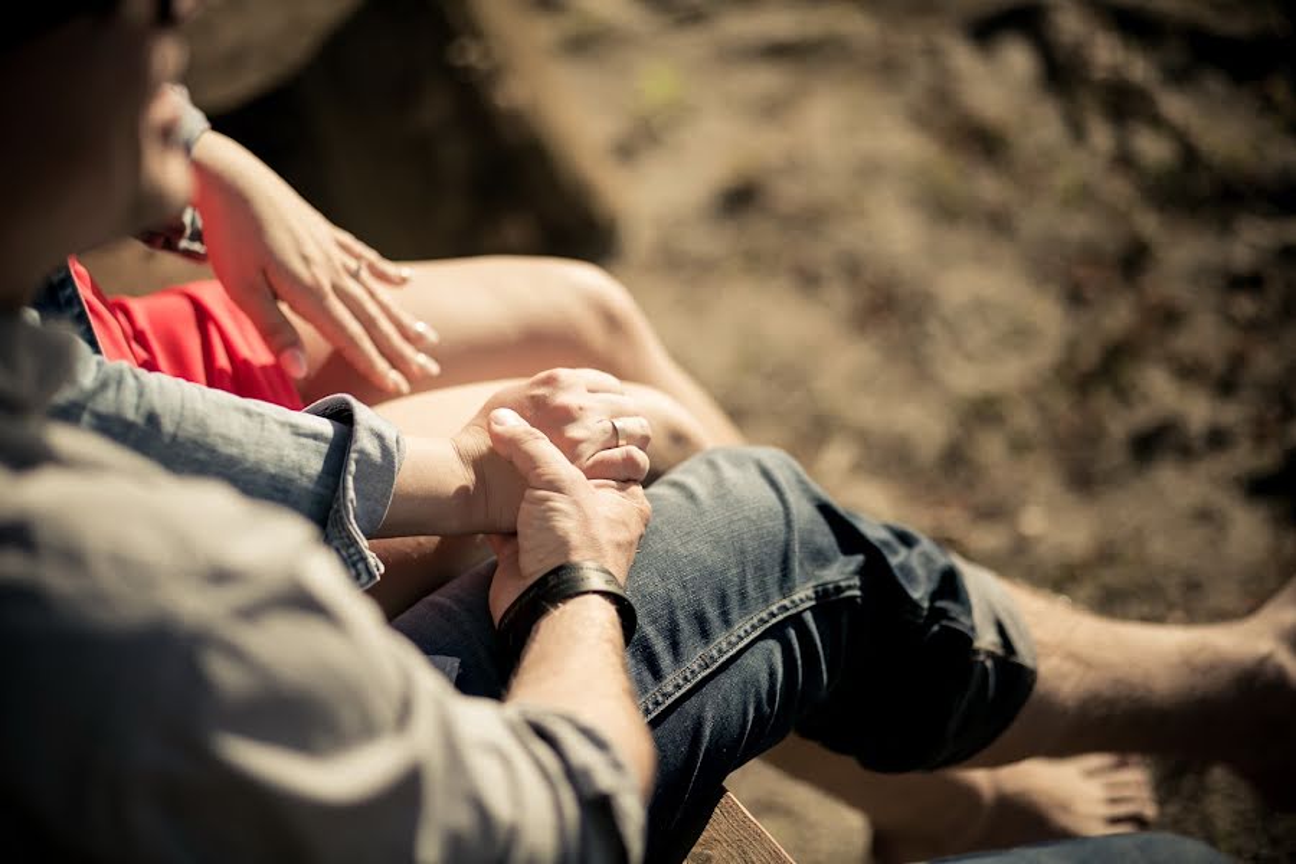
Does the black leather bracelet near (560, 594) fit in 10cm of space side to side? Yes.
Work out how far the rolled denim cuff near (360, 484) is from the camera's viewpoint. Its depth is about 91.6cm.
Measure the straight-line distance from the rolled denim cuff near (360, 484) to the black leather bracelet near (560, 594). approx 12.6cm
